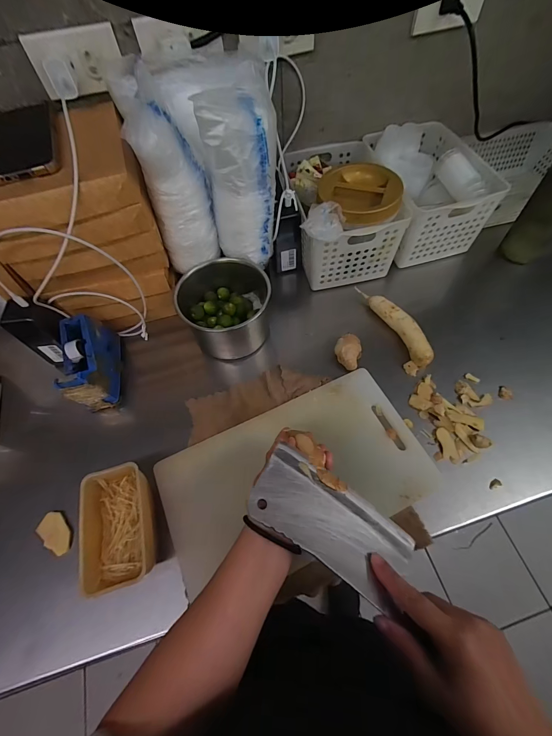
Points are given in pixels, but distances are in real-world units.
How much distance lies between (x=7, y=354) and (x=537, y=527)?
225.0cm

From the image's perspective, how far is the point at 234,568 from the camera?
0.972 feet

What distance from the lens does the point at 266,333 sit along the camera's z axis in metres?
0.60

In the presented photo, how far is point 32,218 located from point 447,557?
1.47 metres

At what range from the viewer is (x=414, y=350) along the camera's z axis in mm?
533

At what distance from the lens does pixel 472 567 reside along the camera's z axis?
1.13m

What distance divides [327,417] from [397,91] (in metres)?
0.63

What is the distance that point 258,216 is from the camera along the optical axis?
1.639ft

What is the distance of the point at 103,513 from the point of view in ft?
1.39

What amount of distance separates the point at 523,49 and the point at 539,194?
0.988 feet

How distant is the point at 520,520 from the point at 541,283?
1.51 m

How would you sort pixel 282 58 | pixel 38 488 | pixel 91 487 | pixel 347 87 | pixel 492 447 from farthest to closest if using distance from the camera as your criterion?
pixel 38 488, pixel 347 87, pixel 282 58, pixel 492 447, pixel 91 487

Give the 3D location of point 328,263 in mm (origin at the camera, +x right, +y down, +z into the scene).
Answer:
(95, -190, 578)

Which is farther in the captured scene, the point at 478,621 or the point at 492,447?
the point at 492,447

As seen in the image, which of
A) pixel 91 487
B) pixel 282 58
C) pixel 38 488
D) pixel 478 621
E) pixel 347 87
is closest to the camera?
pixel 478 621

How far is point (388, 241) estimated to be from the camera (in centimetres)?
56.1

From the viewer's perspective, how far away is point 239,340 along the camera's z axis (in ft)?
1.85

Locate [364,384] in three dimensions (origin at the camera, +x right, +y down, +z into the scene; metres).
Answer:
(0.145, 0.028, 0.524)

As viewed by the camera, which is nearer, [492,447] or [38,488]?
[492,447]

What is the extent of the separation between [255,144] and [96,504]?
0.52 meters

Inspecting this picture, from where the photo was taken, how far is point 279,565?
0.987ft

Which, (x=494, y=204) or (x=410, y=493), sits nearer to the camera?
(x=410, y=493)

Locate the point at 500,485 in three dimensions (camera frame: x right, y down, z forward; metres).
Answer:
(0.313, 0.163, 0.445)
